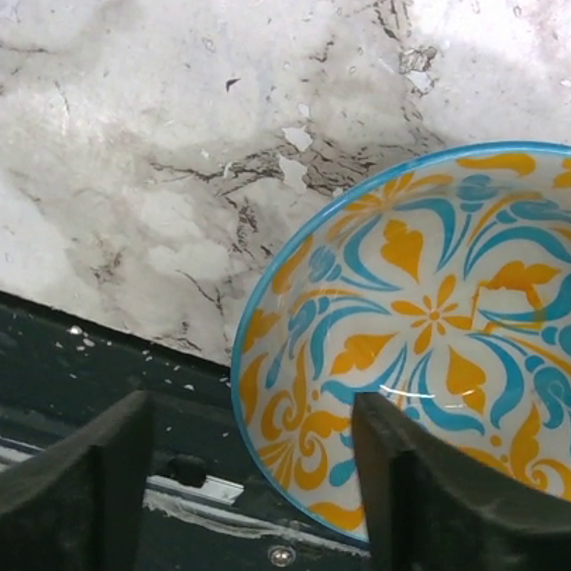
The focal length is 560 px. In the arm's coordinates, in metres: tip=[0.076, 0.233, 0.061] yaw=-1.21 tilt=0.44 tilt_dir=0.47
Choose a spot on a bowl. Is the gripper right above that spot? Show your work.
Bowl: pixel (522, 292)
Spot straight below the gripper: (253, 401)
Gap right in the picture: about 0.083 m
Gap up in the picture: about 0.018 m
Picture right, in the arm's axes = (cos(yaw), sin(yaw)) = (cos(-1.21), sin(-1.21)) = (0.353, -0.936)
Picture up, in the arm's axes = (-sin(yaw), cos(yaw)) = (0.936, 0.353)
Move = gap right * picture right + gap up * picture up = 0.083 * (0.353, -0.936) + 0.018 * (0.936, 0.353) = (0.046, -0.071) m
New position = tip + move = (0.076, 0.233) + (0.046, -0.071) = (0.122, 0.162) m
Distance to move = sqrt(0.046^2 + (-0.071)^2) = 0.085 m
Lined up (within 0.02 m)? 0.085 >= 0.02, so no
